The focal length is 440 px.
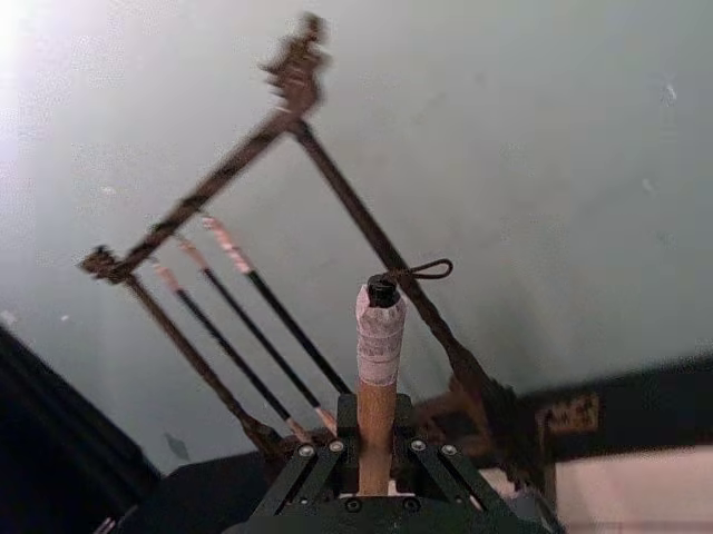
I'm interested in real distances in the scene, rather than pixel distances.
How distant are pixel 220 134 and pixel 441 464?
15.58 inches

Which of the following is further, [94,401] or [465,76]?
[94,401]

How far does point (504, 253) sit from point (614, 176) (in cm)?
10.3

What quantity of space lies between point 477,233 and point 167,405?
0.67 metres

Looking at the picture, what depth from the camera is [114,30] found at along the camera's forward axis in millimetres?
429

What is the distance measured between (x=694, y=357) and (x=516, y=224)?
0.18 metres

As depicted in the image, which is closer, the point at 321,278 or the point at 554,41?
the point at 554,41

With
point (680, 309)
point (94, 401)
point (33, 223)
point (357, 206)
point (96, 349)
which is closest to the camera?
point (357, 206)

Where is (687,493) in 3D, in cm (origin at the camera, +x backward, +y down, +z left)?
(-27.6, 14.4, -21.2)

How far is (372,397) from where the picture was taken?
5.72 inches

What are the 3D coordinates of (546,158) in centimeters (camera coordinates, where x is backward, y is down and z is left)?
(-33.1, -8.3, -14.6)

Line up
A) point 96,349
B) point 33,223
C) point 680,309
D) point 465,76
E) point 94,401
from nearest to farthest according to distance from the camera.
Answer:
1. point 465,76
2. point 680,309
3. point 33,223
4. point 96,349
5. point 94,401

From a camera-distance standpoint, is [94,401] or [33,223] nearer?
[33,223]

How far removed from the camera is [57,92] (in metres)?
0.50

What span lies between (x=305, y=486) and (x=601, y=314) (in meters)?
0.34

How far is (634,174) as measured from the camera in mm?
312

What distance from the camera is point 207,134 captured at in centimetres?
44.8

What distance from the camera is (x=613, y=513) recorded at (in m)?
0.29

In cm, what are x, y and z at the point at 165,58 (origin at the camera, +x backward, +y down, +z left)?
(-42.2, -20.3, 18.3)

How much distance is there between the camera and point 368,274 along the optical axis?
1.496 ft

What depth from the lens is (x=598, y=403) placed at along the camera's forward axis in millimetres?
380

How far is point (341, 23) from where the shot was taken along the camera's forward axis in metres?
0.34

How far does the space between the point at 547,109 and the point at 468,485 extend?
10.88 inches
